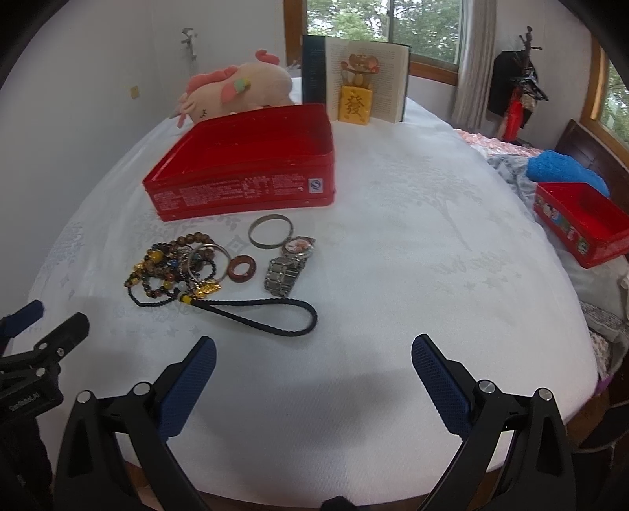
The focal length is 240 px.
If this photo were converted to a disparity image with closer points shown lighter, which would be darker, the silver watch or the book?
the book
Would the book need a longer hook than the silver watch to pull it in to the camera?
yes
